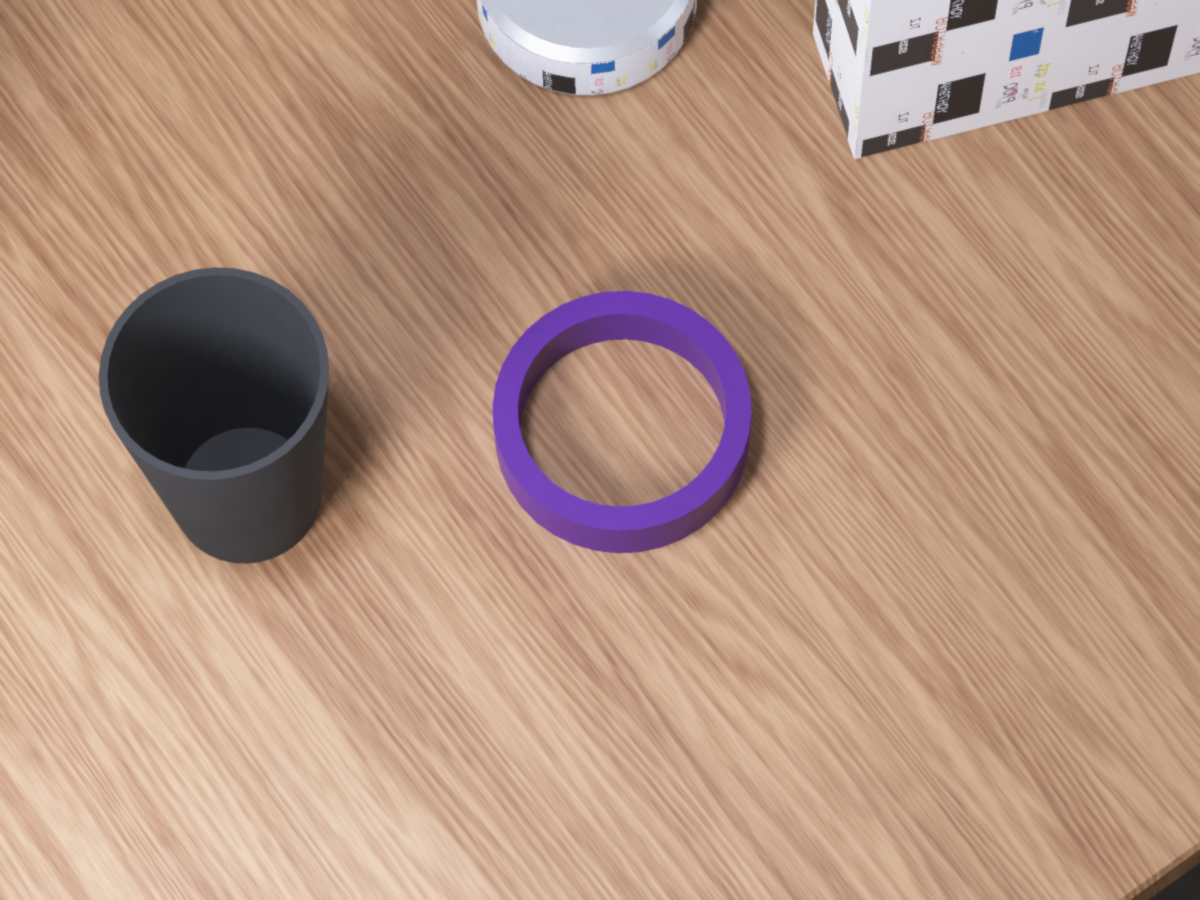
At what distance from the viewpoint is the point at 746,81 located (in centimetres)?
149.5

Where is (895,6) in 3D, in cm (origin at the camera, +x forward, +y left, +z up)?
(137.3, -10.4, 15.6)

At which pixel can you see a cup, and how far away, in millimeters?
[223,407], 1424 millimeters

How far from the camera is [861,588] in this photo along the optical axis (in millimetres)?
1417

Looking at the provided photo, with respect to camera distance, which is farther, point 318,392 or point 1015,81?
point 1015,81

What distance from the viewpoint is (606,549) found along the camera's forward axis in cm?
142.1

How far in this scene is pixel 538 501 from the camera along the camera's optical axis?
1.41 meters

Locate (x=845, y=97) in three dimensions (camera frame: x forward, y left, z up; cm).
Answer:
(146.5, -9.2, 13.3)

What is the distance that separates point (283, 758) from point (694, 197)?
0.27 m

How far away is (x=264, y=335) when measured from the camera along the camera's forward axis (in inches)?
54.08

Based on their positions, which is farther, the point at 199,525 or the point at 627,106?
the point at 627,106

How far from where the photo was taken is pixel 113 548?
142.7cm

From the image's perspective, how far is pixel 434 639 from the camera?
4.634ft

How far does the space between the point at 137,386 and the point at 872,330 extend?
28.0cm

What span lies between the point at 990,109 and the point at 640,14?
13.7cm

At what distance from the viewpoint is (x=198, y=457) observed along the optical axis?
1.44 m

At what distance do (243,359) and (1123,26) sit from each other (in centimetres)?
34.7
